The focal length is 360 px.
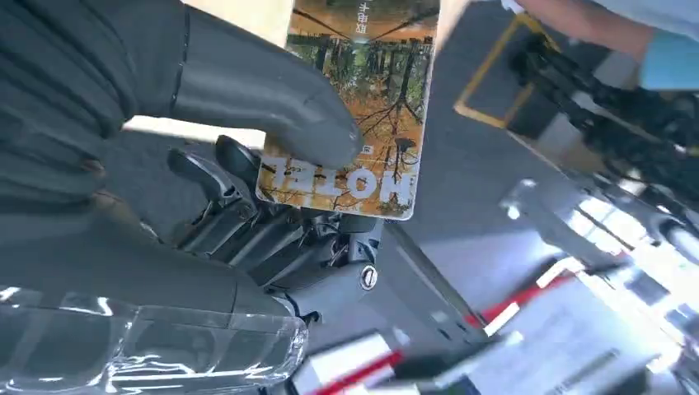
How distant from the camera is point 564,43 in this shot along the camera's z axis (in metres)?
1.951

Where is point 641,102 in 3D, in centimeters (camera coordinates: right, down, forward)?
(135.0, -45.4, 163.1)

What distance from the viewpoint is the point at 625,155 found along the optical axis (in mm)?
1625

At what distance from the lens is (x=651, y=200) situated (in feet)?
5.343

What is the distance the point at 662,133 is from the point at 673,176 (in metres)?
0.209

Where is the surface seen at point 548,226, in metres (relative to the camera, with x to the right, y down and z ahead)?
(1.782, 0.237, 3.179)

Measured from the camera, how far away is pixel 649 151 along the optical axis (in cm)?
154.3

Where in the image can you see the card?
(362, 106)

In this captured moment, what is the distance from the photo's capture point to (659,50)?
0.682 m

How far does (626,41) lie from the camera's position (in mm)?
731

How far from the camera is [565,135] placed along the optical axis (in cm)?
273.7

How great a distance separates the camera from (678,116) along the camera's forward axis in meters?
1.512
